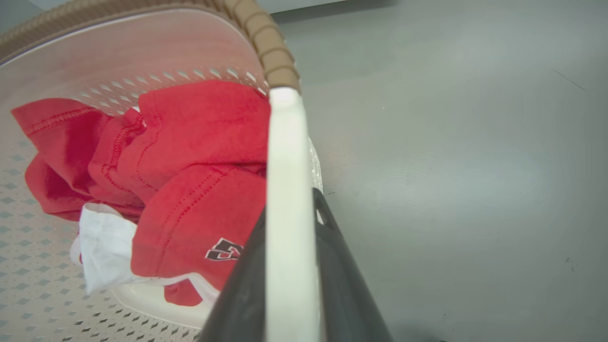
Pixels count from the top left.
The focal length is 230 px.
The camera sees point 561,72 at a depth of 20.3cm.
